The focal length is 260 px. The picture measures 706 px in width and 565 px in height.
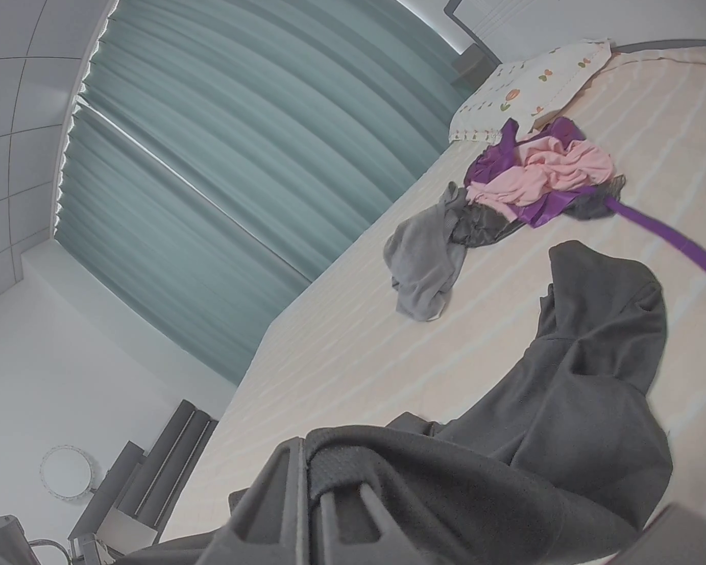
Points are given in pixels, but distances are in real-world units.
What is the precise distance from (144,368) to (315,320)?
7.080ft

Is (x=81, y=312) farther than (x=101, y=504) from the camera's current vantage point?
Yes

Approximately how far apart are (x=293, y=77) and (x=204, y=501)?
1.997m

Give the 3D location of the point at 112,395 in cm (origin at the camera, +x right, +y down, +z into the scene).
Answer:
(-226.5, 106.1, 171.7)

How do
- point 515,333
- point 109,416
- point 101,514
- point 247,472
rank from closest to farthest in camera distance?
1. point 515,333
2. point 247,472
3. point 101,514
4. point 109,416

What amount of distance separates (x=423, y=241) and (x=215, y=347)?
244.4 cm

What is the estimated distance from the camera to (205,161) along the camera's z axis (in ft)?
4.971

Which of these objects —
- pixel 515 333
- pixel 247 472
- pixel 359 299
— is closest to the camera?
pixel 515 333

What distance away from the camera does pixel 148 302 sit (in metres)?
2.100

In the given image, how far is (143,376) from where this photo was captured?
1.947 meters

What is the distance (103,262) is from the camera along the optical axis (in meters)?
1.907

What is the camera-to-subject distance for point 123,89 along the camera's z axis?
3.982 feet

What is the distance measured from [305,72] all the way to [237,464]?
1852 mm

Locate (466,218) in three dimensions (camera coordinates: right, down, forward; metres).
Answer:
(0.235, -0.131, 0.530)

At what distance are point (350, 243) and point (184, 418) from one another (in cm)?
220.9

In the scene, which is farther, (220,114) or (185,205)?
(185,205)

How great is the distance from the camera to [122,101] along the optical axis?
1.255 meters

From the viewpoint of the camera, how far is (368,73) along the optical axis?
1.284m

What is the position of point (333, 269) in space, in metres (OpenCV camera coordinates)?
(-0.102, -0.067, 1.384)

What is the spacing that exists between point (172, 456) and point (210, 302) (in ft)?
4.763

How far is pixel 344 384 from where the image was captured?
0.533 meters

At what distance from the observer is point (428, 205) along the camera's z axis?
875mm

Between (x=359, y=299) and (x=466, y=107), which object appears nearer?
(x=359, y=299)
